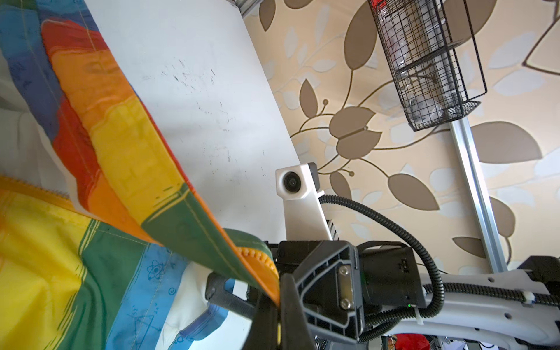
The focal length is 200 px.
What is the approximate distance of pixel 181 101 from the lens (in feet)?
1.078

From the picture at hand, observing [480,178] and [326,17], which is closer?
[480,178]

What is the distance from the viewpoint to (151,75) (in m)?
0.297

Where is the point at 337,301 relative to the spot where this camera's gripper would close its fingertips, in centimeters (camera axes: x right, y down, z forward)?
(4.4, 4.0, 5.5)

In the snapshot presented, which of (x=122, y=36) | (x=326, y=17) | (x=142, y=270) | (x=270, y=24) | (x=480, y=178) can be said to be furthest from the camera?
(x=270, y=24)

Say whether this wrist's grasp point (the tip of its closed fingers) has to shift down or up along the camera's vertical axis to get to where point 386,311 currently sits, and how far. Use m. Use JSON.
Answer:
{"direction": "down", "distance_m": 0.071}

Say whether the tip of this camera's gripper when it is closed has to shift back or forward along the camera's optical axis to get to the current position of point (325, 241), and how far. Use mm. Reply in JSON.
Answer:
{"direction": "forward", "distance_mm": 63}

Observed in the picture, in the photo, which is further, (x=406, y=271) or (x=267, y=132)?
(x=267, y=132)

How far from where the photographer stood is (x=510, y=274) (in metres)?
0.243

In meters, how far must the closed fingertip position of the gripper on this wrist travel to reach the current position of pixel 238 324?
0.279

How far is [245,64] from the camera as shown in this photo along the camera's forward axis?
0.519 metres

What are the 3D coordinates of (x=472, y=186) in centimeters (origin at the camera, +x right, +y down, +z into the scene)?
(48.0, 2.6, 48.5)

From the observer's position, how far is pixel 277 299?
0.245ft

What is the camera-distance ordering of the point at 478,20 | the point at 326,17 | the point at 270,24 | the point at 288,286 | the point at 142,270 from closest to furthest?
1. the point at 288,286
2. the point at 142,270
3. the point at 478,20
4. the point at 326,17
5. the point at 270,24

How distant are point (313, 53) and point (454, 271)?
0.747 m

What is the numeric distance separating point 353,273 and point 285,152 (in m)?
0.438

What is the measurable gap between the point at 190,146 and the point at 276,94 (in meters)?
0.434

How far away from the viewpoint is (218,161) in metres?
0.359

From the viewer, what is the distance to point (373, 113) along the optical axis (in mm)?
561

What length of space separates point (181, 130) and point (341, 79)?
1.532 feet

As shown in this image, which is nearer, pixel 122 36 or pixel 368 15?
pixel 122 36

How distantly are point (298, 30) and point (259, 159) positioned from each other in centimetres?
39.9

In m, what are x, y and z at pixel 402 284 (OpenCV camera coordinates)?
(0.112, 0.093, 0.178)

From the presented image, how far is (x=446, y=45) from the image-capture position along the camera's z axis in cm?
37.0

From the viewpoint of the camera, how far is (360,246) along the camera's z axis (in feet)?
0.621

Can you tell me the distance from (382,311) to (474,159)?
488 mm

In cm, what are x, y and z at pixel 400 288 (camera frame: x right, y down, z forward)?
(11.0, 9.7, 17.8)
